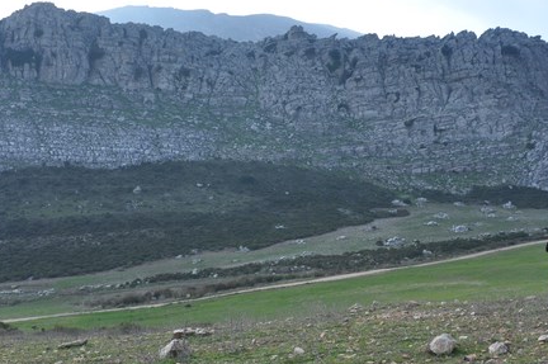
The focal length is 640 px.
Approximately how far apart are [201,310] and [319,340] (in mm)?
21546

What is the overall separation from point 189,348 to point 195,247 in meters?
60.5

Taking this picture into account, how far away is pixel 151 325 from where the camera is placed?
99.8 ft

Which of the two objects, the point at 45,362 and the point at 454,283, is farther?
the point at 454,283

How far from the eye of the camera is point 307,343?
14923 millimetres

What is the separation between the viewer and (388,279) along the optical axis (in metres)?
41.6

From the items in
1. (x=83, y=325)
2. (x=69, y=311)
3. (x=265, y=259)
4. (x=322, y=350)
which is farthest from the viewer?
(x=265, y=259)

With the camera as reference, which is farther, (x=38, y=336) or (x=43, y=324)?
(x=43, y=324)

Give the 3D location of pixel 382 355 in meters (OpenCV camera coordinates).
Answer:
(2.10, 3.37, 12.44)

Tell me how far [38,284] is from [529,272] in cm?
4402

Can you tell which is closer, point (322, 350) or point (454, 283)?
point (322, 350)

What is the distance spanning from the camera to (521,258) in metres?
47.0

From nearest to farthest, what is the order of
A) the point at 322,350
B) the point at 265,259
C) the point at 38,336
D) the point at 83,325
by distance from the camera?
the point at 322,350, the point at 38,336, the point at 83,325, the point at 265,259

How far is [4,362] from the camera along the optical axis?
1570 cm

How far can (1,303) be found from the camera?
5015cm

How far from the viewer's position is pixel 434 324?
16122 millimetres

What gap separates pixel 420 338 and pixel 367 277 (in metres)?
31.3

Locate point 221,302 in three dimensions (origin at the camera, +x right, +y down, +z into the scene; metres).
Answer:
(-3.18, 7.30, 38.79)

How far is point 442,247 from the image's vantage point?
62.1 metres

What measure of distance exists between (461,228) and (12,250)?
53480mm

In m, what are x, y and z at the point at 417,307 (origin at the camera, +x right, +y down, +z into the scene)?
(4.80, 4.20, 21.42)

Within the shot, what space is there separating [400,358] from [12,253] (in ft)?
229

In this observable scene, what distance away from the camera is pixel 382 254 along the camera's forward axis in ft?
196
